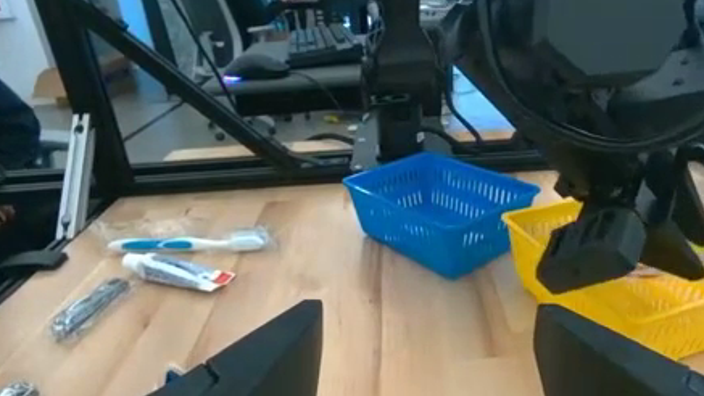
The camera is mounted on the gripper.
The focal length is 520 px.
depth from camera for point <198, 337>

Approximately 39.5 cm.

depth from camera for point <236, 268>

Approximately 48.6 cm.

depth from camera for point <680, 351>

Approximately 30.4 cm.

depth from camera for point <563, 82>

Approximately 22.6 cm.

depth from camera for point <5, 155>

Approximately 75.4 cm.

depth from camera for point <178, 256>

Approximately 51.6 cm.

